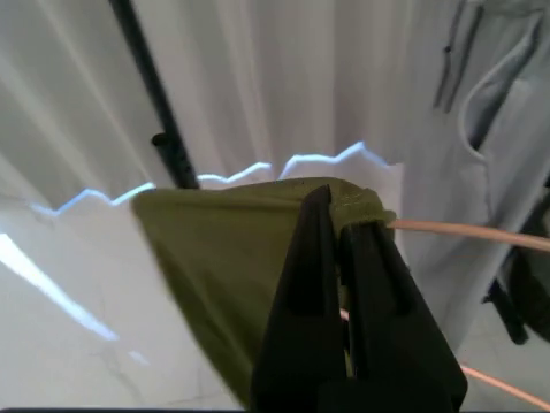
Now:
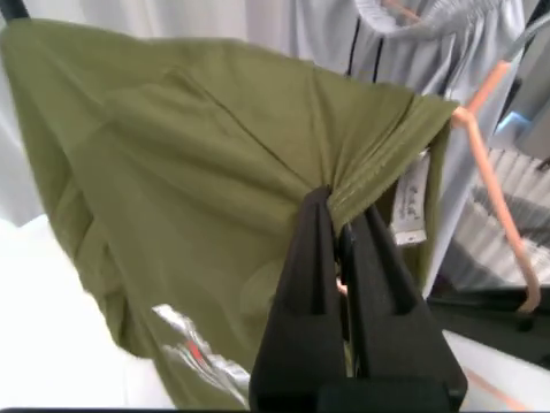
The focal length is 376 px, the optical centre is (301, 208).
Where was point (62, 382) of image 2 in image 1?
[146, 345]
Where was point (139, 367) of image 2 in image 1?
hidden
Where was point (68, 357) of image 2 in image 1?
[151, 322]
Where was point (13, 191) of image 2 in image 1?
[109, 166]
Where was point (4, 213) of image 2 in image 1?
[101, 186]
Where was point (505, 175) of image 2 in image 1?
out of view
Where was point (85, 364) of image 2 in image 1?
[166, 331]
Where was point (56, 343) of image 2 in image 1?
[142, 309]
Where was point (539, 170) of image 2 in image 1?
out of view
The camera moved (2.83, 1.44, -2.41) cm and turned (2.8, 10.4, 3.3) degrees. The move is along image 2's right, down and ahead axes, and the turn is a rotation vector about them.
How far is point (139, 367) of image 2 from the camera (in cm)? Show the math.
In image 1: hidden, so can't triangulate
Depth ≈ 102.3 cm
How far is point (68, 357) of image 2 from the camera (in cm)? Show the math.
In image 1: (151, 322)
Lens distortion: small
Without the rotation = (151, 322) rotated by (-2.8, -10.4, -3.3) degrees = (70, 366)
Shift in y = 366 - 357 = 9 px, too small to triangulate
Depth ≈ 102.7 cm
